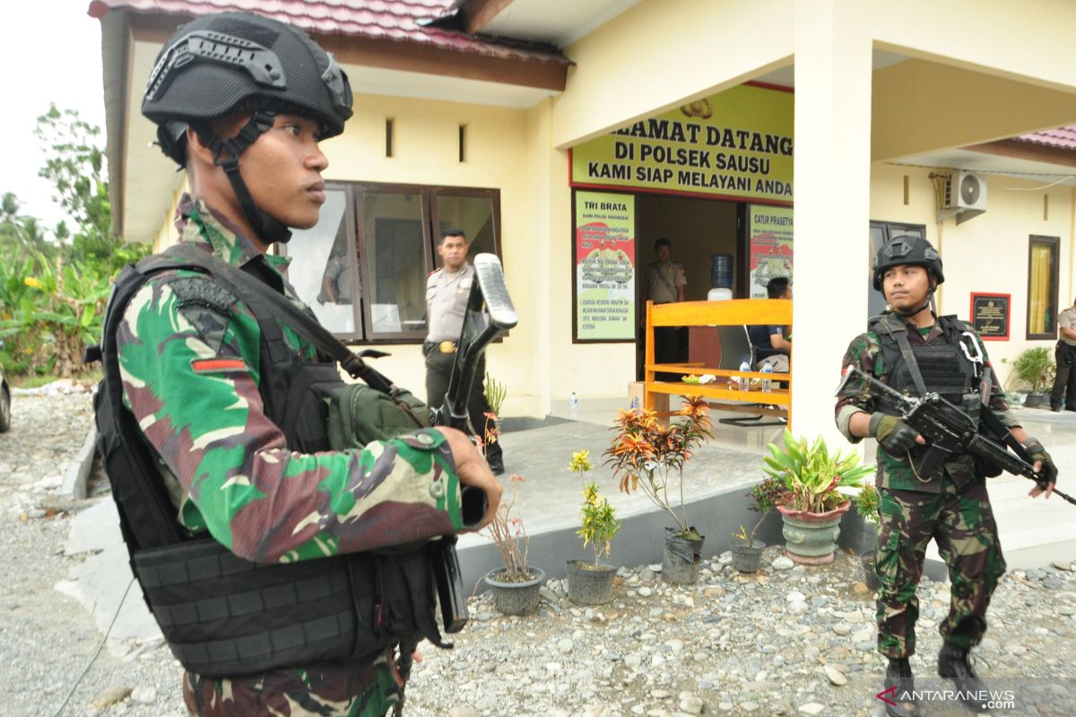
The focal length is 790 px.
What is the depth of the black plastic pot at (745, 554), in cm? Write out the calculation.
Edge pixels: (746, 539), (746, 573)
Actual size ≈ 19.0 cm
Size in the image = 573 − 539 = 34 px
Depth = focal length × actual size / size in the image = 790 × 19.0 / 34 = 441.5 cm
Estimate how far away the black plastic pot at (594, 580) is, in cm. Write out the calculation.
Edge pixels: (567, 576), (615, 576)
Actual size ≈ 24.4 cm
Size in the image = 615 − 567 = 48 px
Depth = focal length × actual size / size in the image = 790 × 24.4 / 48 = 401.6 cm
